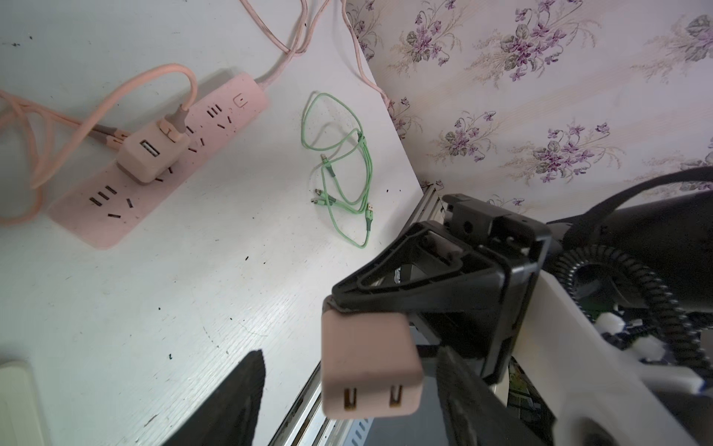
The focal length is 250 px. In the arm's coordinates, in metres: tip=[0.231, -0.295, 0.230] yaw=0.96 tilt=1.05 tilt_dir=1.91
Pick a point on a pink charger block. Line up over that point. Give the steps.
Pink charger block: at (369, 367)
Where the gripper would land: (327, 356)
Error right in the image: about 0.010 m
Error up in the image: about -0.004 m
Image right, in the arm's axes = (cos(yaw), sin(yaw)) = (cos(0.96), sin(0.96)) = (0.574, 0.819)
Image up, in the arm's axes = (-sin(yaw), cos(yaw)) = (-0.819, 0.574)
Move = error right * image right + error up * image up = 0.010 * (0.574, 0.819) + (-0.004) * (-0.819, 0.574) = (0.009, 0.006) m
Target = tip + move = (0.231, -0.295) + (0.009, 0.006) = (0.240, -0.289) m
Length of the move = sqrt(0.009^2 + 0.006^2) = 0.011 m
Lined up to begin with (within 0.02 m)? 0.011 < 0.02, so yes
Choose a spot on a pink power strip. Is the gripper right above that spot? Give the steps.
Pink power strip: at (97, 220)
Where the gripper would land: (327, 356)
Error right in the image: about -0.083 m
Error up in the image: about 0.076 m
Image right, in the arm's axes = (cos(yaw), sin(yaw)) = (cos(0.96), sin(0.96)) = (0.574, 0.819)
Image up, in the arm's axes = (-sin(yaw), cos(yaw)) = (-0.819, 0.574)
Move = error right * image right + error up * image up = -0.083 * (0.574, 0.819) + 0.076 * (-0.819, 0.574) = (-0.110, -0.024) m
Target = tip + move = (0.231, -0.295) + (-0.110, -0.024) = (0.121, -0.319) m
Length of the move = sqrt((-0.110)^2 + (-0.024)^2) = 0.113 m
Lined up (within 0.02 m)? 0.113 >= 0.02, so no
